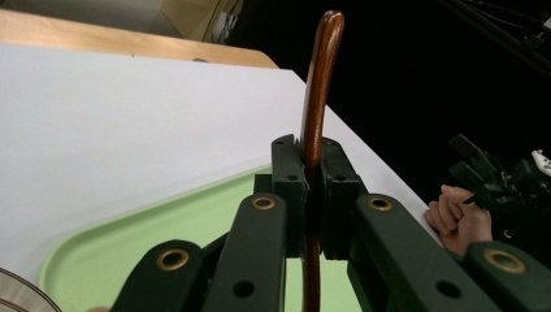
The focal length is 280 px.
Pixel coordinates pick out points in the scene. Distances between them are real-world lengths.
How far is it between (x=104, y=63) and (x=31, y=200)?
203 millimetres

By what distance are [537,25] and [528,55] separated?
108mm

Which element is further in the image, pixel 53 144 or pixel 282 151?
pixel 53 144

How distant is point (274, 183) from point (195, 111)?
0.319 m

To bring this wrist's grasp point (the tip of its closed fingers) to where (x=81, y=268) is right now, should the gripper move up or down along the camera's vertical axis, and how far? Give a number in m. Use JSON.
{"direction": "down", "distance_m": 0.070}

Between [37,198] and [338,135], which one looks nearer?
[37,198]

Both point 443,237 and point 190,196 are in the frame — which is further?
point 443,237

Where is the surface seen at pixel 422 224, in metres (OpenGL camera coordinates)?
(0.267, -0.124, -0.502)

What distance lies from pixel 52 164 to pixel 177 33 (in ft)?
6.570

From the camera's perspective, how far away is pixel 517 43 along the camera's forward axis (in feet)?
2.936

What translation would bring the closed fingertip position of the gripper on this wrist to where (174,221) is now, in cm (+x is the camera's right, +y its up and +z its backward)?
(-9.8, -5.2, -13.5)

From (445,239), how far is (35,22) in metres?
0.688

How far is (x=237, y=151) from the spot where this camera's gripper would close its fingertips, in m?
0.258

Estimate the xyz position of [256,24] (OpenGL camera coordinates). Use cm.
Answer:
(-9.1, 67.9, -145.0)

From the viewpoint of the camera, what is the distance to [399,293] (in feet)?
0.173

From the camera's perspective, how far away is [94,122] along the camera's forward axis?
0.897ft

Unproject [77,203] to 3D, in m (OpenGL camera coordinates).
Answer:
(-0.153, -0.037, -0.217)

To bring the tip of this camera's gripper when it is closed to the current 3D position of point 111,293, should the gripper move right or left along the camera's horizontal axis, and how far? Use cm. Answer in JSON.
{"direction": "left", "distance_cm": 12.1}

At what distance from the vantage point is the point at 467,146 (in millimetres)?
470

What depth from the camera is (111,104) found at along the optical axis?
0.301m

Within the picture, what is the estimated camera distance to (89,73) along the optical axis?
0.314 meters

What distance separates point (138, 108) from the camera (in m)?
0.320

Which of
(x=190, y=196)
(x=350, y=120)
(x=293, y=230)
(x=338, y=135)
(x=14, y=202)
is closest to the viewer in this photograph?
(x=293, y=230)

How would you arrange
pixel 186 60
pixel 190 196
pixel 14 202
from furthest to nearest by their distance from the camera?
pixel 186 60 → pixel 190 196 → pixel 14 202

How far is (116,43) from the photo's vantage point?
1.357ft

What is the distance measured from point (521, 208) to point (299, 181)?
49.5 cm

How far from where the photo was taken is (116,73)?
13.35 inches
